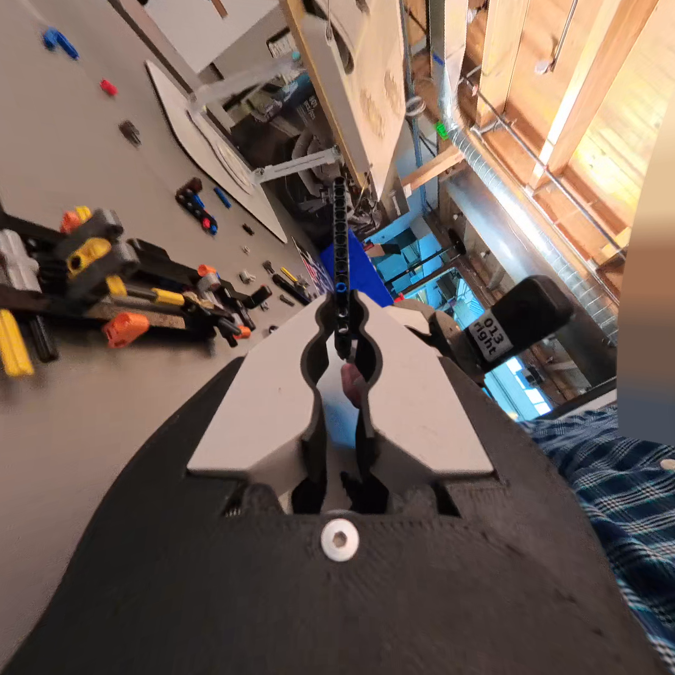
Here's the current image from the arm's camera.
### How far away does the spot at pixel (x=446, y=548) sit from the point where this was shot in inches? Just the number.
1.9

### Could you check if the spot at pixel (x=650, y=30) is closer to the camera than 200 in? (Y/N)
Y

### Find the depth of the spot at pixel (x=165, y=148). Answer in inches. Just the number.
10.5

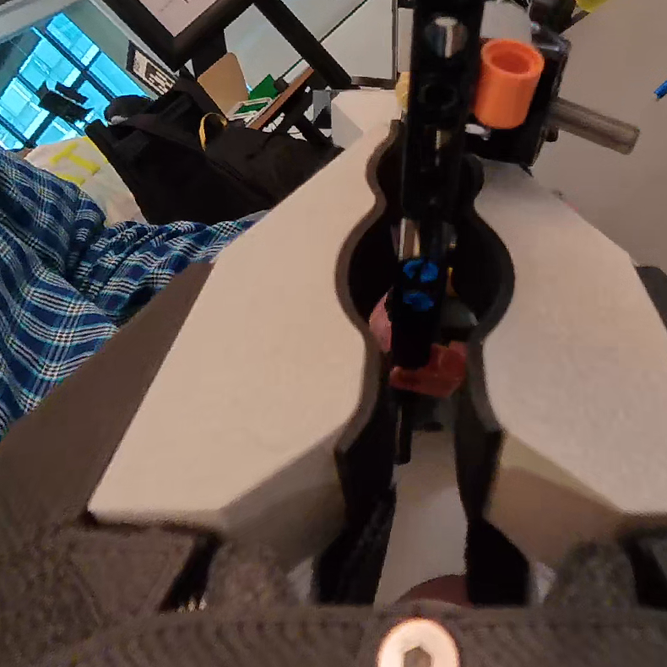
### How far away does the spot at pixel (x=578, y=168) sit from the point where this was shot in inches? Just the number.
13.7

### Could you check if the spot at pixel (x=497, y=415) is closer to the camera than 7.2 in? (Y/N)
Y

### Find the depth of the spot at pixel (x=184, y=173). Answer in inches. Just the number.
64.1

